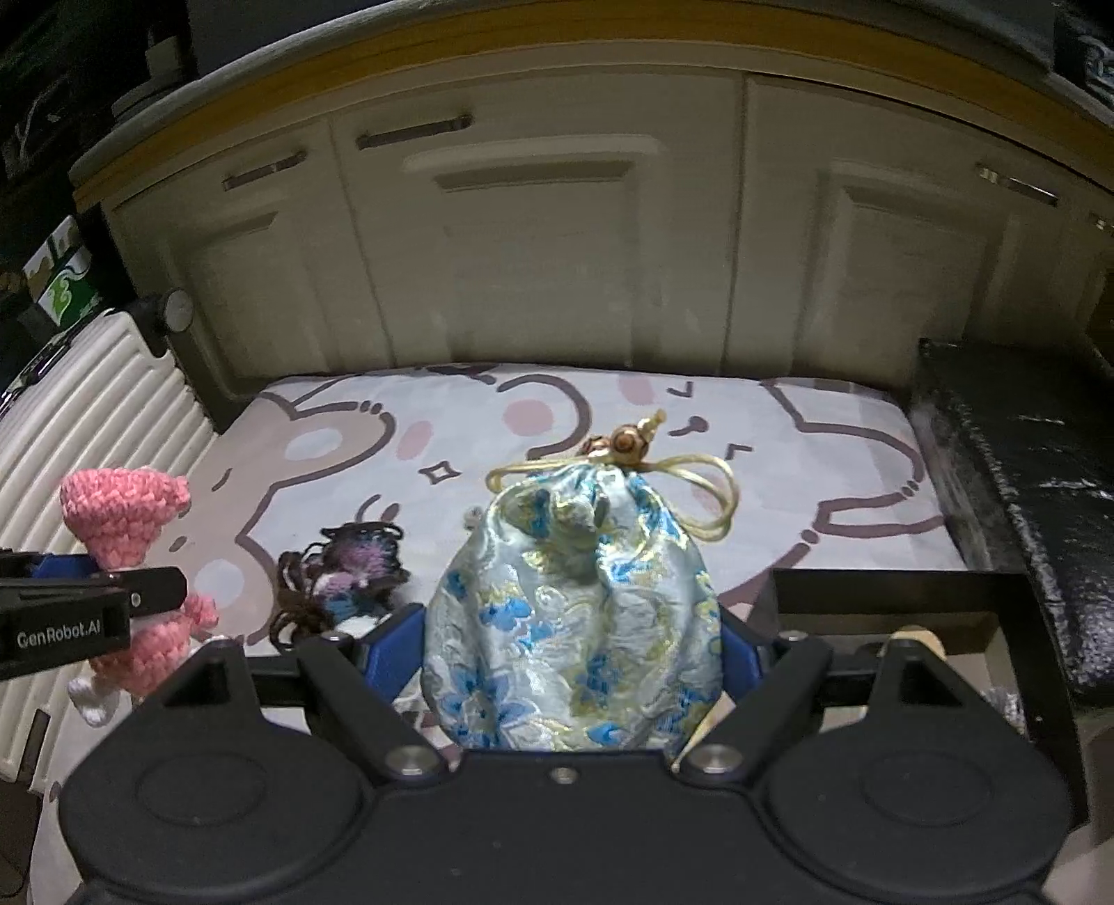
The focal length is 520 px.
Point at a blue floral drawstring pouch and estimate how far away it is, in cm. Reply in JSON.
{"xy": [571, 613], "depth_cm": 12.3}
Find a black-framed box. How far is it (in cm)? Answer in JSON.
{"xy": [975, 627], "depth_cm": 26.9}
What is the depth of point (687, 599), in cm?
11.5
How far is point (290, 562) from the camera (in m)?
0.308
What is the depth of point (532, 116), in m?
0.333
